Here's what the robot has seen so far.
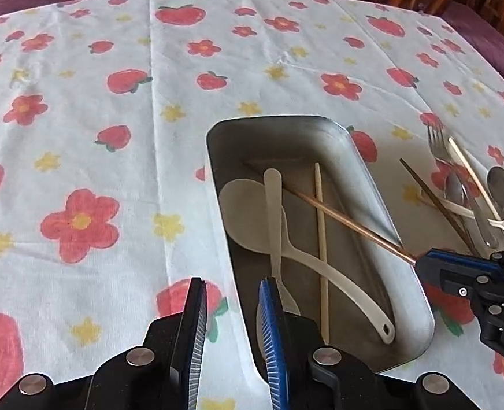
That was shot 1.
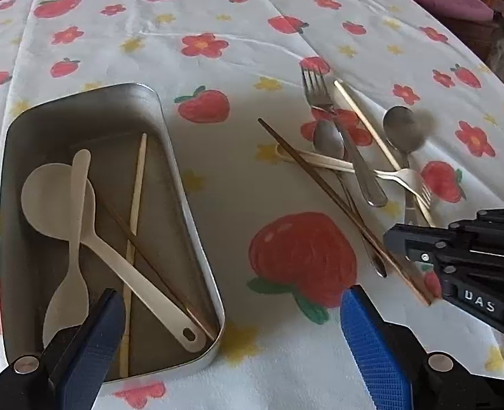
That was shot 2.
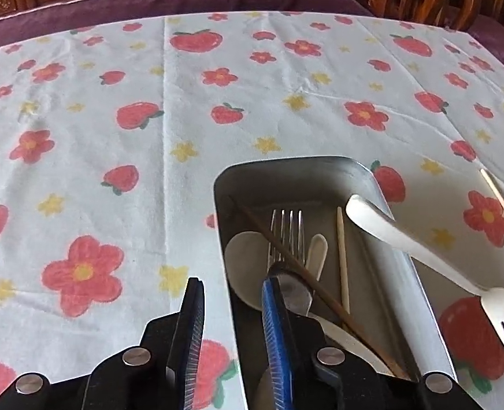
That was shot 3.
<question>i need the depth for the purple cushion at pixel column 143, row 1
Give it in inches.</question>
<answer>35.4 in</answer>
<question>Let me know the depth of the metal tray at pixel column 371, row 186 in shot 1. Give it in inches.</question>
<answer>10.4 in</answer>
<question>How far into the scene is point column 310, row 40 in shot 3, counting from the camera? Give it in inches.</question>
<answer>20.4 in</answer>
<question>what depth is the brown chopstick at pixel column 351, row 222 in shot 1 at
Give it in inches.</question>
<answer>10.6 in</answer>
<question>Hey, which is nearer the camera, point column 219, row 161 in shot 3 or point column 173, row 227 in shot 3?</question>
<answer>point column 173, row 227 in shot 3</answer>
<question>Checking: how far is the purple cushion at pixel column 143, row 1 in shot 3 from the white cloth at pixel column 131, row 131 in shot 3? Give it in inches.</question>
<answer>30.7 in</answer>
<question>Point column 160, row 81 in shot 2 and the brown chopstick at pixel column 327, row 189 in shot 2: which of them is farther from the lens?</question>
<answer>point column 160, row 81 in shot 2</answer>
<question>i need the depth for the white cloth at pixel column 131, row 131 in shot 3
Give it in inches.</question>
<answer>14.1 in</answer>
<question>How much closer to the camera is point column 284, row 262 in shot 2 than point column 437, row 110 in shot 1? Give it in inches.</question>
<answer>7.4 in</answer>
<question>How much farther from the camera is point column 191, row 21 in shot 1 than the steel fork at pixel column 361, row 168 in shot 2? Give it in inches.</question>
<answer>8.0 in</answer>
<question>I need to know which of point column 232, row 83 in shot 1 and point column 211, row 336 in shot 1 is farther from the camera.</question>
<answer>point column 232, row 83 in shot 1</answer>
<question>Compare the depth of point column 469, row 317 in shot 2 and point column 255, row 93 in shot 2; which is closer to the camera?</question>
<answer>point column 469, row 317 in shot 2</answer>
